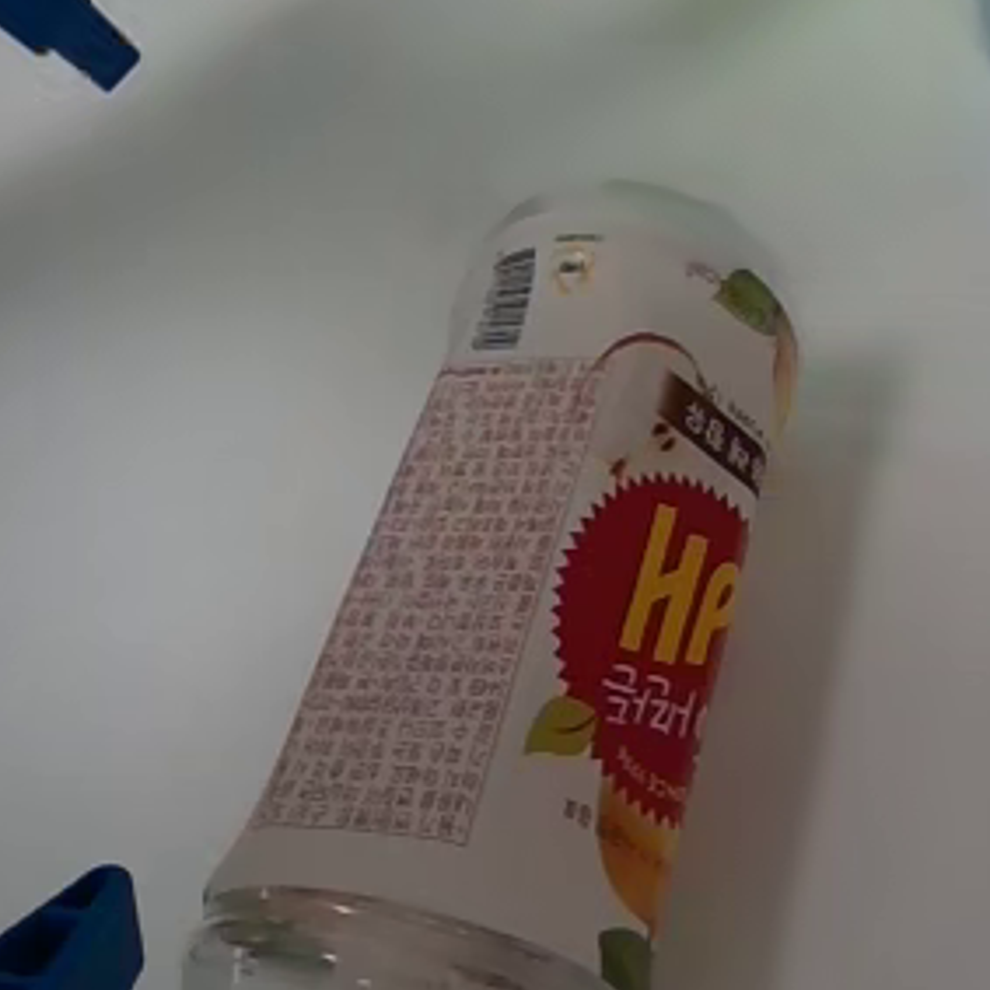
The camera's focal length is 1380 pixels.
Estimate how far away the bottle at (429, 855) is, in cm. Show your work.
Physical span ≈ 5.9 cm
Opposite edges: (263, 800), (655, 931)
Span in pixels = √((655 − 263)² + (931 − 800)²) = 413 px
Distance from the camera = focal length × physical span ÷ span in pixels = 1380 × 5.9 ÷ 413 = 19.7 cm
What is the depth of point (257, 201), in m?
0.420
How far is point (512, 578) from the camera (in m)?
0.207
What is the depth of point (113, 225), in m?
0.440
